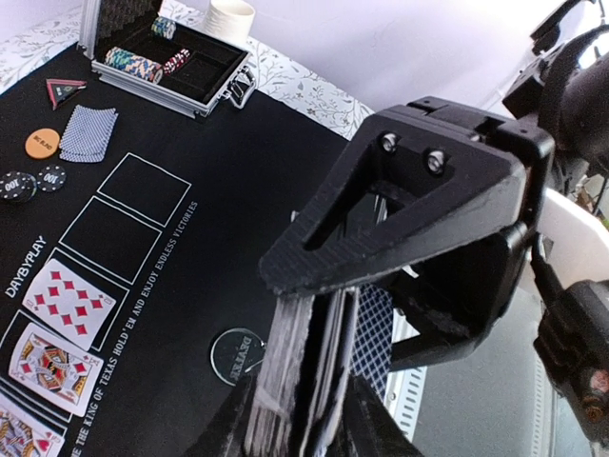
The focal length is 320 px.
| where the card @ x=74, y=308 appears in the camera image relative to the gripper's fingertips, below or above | Above. |
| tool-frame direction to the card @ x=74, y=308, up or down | Down. |
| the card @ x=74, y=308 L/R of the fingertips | Left. |
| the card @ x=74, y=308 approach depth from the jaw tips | 0.13 m. |
